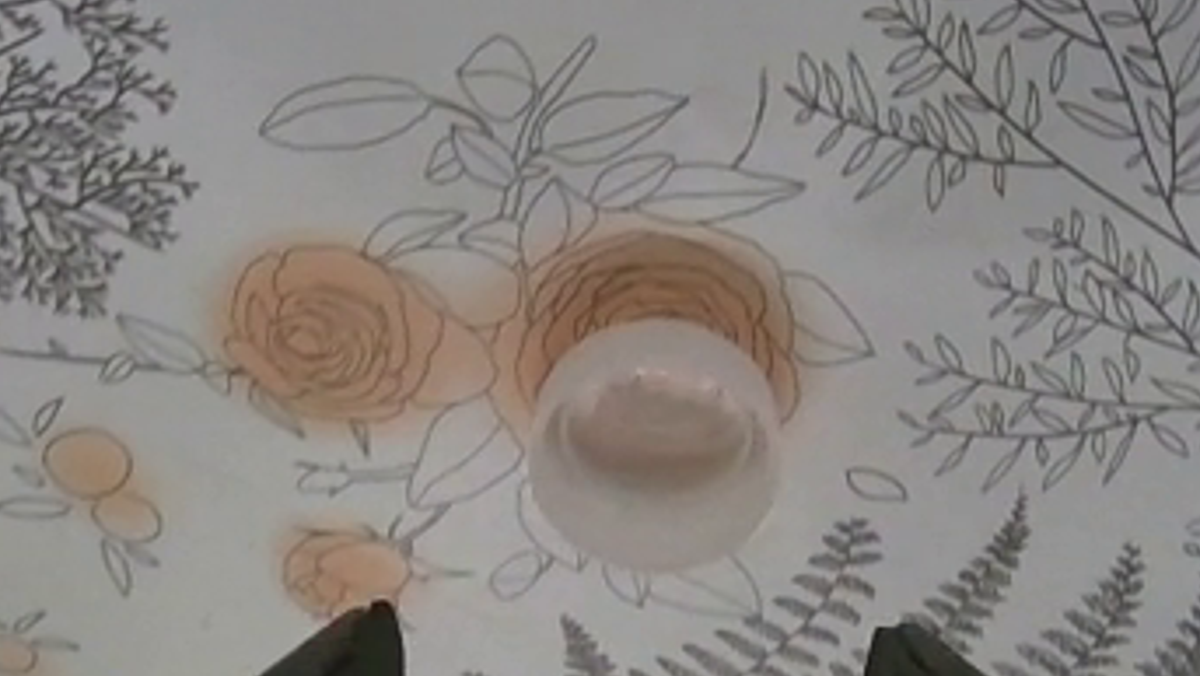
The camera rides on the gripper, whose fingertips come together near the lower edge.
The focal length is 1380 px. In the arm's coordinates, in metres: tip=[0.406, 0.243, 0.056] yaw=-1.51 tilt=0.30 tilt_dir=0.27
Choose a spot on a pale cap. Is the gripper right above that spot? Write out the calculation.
Pale cap: at (648, 439)
Spot straight below the gripper: (654, 446)
Error right in the image ≈ -0.001 m
Error up in the image ≈ 0.000 m
Image right, in the arm's axes = (cos(yaw), sin(yaw)) = (cos(-1.51), sin(-1.51)) = (0.061, -0.998)
Image up, in the arm's axes = (-sin(yaw), cos(yaw)) = (0.998, 0.061)
Move = error right × image right + error up × image up = -0.001 × (0.061, -0.998) + 0.000 × (0.998, 0.061) = (0.000, 0.001) m
Goal = tip + move = (0.406, 0.243) + (0.000, 0.001) = (0.406, 0.244) m
Distance to move = √(0.000² + 0.001²) = 0.001 m
Lined up (within 0.02 m)? 0.001 < 0.02, so yes
